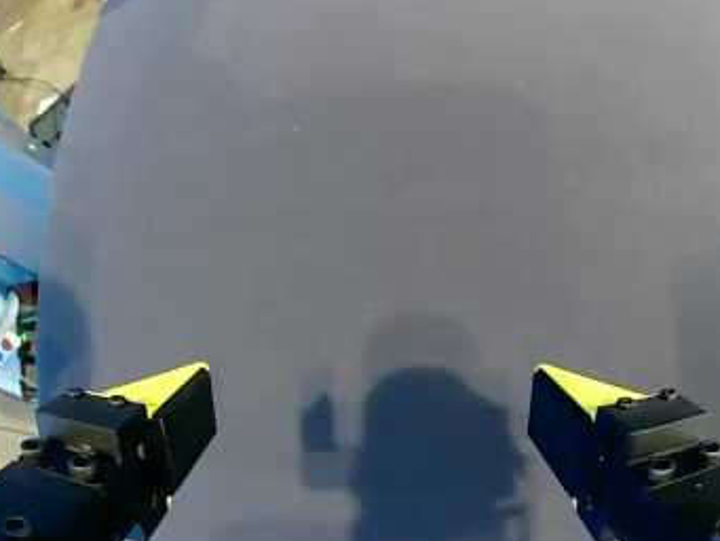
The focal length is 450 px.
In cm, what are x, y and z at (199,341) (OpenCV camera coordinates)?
(-11.1, 5.1, 29.2)

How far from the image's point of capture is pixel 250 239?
30.0cm

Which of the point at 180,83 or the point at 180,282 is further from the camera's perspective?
the point at 180,83

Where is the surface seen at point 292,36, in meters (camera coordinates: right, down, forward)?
(-0.058, -0.191, 0.328)

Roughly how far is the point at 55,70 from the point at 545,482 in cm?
204.3

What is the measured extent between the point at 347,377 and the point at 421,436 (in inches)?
2.34

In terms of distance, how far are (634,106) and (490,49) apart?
0.123 m

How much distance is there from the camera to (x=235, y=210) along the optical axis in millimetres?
306

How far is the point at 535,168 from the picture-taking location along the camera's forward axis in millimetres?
280

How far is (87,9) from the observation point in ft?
4.746

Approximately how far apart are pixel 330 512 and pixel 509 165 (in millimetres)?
260

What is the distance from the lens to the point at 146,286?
0.306 m

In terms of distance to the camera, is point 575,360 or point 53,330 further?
point 53,330

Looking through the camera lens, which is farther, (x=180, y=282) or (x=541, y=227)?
(x=180, y=282)

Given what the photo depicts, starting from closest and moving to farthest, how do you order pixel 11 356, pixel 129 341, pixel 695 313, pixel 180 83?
pixel 695 313 → pixel 129 341 → pixel 180 83 → pixel 11 356

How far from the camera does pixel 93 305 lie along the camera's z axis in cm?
31.0

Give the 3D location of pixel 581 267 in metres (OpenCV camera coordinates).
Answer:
(0.144, 0.001, 0.264)

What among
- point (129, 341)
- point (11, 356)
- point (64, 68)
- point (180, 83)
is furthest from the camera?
point (64, 68)

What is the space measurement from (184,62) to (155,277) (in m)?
0.191

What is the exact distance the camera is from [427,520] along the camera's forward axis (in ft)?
0.823

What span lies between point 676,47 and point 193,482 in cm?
52.0

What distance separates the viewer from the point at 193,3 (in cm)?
35.5

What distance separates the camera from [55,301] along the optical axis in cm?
31.6
